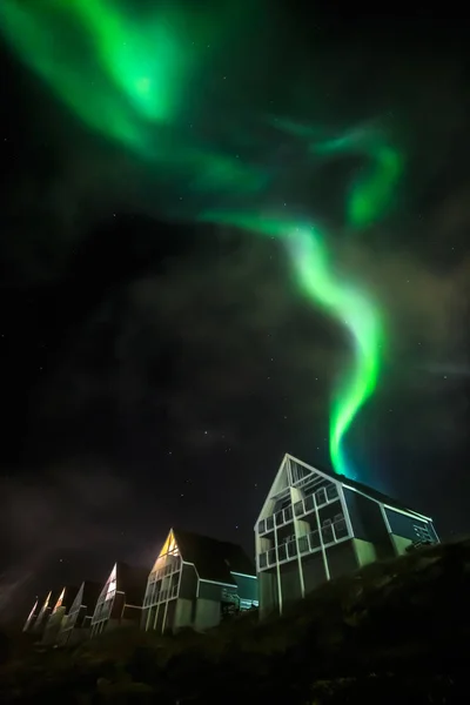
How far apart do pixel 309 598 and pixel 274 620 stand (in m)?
2.03

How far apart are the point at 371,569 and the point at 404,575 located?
407 cm

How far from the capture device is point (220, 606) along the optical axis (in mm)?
32906

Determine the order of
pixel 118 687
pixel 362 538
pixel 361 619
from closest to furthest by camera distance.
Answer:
pixel 361 619
pixel 118 687
pixel 362 538

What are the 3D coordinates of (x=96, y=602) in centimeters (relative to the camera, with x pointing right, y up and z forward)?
(-1958, -3542, 5050)

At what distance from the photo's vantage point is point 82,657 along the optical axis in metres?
26.4

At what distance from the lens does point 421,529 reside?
25953mm

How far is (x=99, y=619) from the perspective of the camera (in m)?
45.2

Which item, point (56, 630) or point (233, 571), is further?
point (56, 630)

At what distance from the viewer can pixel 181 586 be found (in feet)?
110

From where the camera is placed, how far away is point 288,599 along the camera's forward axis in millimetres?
23828

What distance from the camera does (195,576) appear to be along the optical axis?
34062mm

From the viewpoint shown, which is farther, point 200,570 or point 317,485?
point 200,570

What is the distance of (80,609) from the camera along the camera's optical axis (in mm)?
50156

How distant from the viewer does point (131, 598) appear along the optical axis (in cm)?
4350

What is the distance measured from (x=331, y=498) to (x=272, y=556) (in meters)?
7.00

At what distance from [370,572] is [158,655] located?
1248 cm

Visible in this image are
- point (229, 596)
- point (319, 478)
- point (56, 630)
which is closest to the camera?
point (319, 478)

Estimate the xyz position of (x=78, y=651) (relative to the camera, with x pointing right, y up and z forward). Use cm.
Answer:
(-1313, -2503, 2980)

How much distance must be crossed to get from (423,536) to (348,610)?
15.8m

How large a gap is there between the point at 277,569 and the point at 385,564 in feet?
38.4

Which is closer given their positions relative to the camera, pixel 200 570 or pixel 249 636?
pixel 249 636

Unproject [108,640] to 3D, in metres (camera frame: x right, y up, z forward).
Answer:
(-11.11, -25.37, 31.31)
